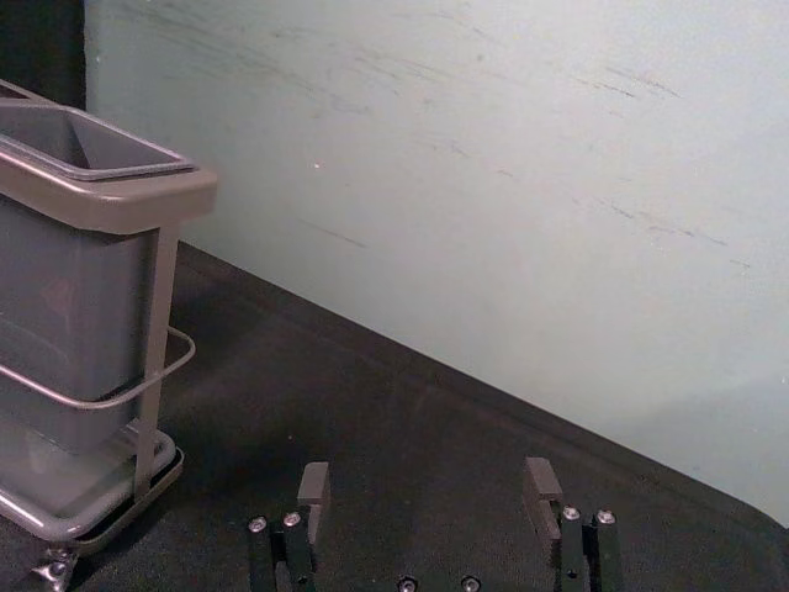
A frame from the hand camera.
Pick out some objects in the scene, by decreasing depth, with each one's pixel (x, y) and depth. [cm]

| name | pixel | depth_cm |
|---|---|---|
| gray plastic tray | [53, 493] | 20.6 |
| gray plastic bin | [84, 199] | 13.5 |

